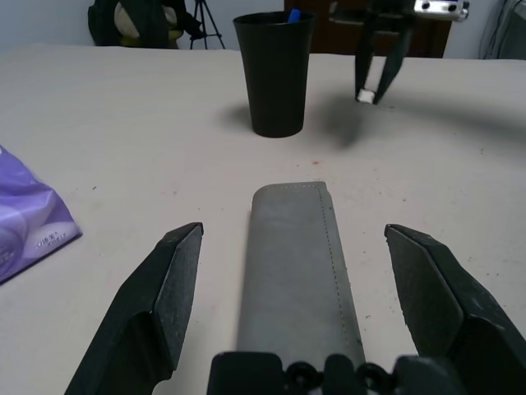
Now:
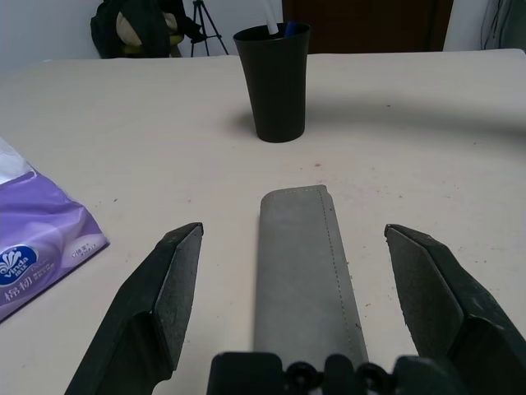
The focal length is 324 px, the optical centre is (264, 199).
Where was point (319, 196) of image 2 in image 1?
[317, 193]
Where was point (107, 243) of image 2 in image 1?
[79, 233]
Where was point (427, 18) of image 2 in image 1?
[427, 31]
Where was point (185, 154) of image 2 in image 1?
[174, 144]
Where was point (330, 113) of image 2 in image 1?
[330, 112]
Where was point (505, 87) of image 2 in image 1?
[512, 96]
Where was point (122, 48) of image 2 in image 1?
[119, 39]
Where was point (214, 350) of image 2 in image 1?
[191, 362]
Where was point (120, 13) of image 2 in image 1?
[119, 3]
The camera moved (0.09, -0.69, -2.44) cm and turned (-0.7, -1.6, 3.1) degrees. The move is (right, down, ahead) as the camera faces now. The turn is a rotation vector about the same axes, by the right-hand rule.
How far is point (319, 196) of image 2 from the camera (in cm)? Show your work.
Match in image 1: (317, 193)
Lens distortion: small
Corrected for the turn = (317, 193) rotated by (0.7, 1.6, -3.1) degrees = (326, 186)
Parallax in y = 186 − 196 = -10 px
Pixels from centre = 186 − 199 = -13 px
Depth = (focal length × move down − pixels from centre × move ahead) / parallax = (324 × (-0.69) − (-13) × (-2.44)) / (-10) = (-223.56 − 31.72) / (-10) = -255.28 / (-10) = 25.5 cm
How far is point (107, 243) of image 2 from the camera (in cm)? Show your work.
Match in image 1: (79, 233)
Lens distortion: small
Corrected for the turn = (79, 233) rotated by (0.7, 1.6, -3.1) degrees = (93, 238)
Parallax in x = 93 − 107 = -14 px
Pixels from centre = 93 − 264 = -171 px
Depth = (focal length × move right − pixels from centre × move ahead) / parallax = (324 × 0.09 − (-171) × (-2.44)) / (-14) = (29.16 − 417.24) / (-14) = -388.08 / (-14) = 27.7 cm
